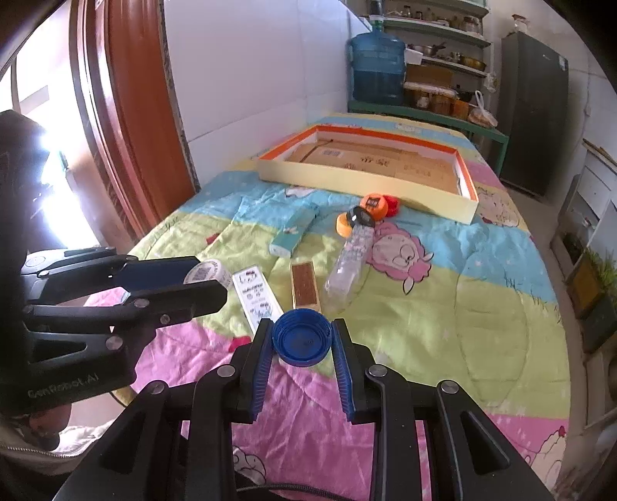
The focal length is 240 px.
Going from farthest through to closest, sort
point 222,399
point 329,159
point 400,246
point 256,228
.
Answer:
point 329,159 → point 256,228 → point 400,246 → point 222,399

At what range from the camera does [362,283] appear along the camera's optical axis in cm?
18.9

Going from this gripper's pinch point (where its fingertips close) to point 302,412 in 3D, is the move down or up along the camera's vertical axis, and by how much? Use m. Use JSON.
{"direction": "down", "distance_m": 0.052}

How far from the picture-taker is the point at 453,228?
23.1 cm

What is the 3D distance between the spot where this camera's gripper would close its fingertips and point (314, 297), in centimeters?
3.7

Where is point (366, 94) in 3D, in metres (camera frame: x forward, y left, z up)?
(0.910, -0.302, 0.820)

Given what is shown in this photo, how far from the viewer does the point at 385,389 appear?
68 millimetres

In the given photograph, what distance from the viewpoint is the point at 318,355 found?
0.110 m

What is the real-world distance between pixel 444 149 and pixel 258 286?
427 millimetres

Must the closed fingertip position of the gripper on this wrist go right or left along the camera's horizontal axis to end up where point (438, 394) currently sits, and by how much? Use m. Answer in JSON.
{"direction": "right", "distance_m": 0.044}

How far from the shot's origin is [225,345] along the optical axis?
0.157 metres

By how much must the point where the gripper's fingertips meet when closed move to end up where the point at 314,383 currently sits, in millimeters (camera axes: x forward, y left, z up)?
(6, -5, -38)

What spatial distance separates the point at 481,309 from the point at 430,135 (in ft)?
1.939

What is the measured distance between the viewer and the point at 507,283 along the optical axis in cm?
17.2

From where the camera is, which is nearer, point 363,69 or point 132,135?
point 132,135

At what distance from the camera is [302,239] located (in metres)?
0.231

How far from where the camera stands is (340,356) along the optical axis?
92 mm

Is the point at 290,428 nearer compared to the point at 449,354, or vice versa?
the point at 290,428

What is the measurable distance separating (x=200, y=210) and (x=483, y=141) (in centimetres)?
231.2

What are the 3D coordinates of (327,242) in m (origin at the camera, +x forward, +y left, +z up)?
(0.225, -0.022, 0.020)

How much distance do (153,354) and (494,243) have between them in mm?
358

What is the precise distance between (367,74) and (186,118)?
100.9cm

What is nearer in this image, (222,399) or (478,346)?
(222,399)

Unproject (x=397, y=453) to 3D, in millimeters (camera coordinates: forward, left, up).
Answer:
(42, -24, -48)

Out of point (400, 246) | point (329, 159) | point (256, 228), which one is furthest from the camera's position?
point (329, 159)

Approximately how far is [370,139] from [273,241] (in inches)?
13.77

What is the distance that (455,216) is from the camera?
23.8 centimetres
